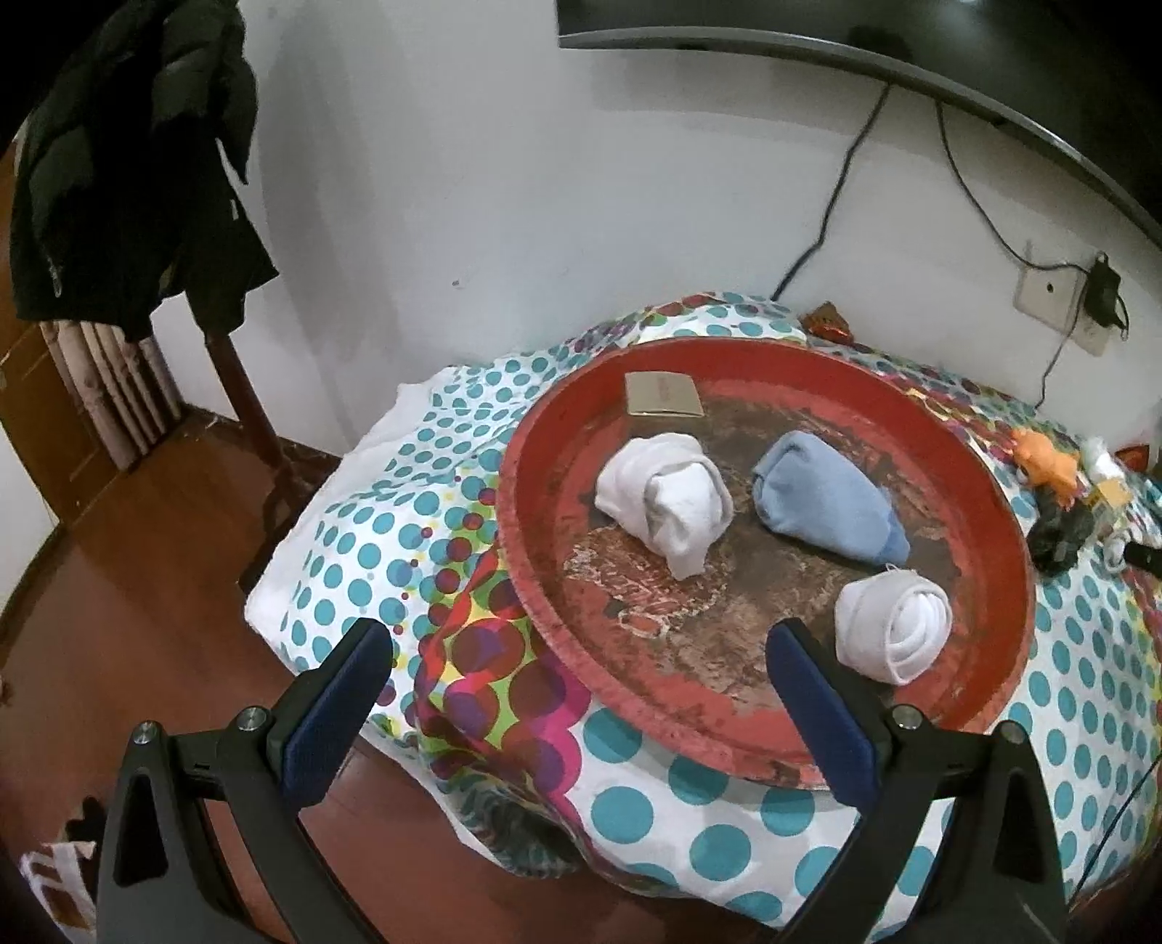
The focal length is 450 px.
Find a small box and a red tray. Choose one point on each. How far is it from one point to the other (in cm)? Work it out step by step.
Small box: at (663, 401), depth ≈ 25.2 cm
Red tray: at (696, 686), depth ≈ 17.5 cm
Offset across the image ≈ 13.6 cm
Depth offset = 25.2 - 17.5 = 7.7 cm
Total distance = √(offset across the image² + depth offset²) = √(13.6² + 7.7²) = 15.6 cm
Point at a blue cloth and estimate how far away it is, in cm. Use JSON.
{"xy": [808, 493], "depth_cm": 21.5}
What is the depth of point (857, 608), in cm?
16.5
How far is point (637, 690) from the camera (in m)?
0.176
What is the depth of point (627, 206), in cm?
43.6
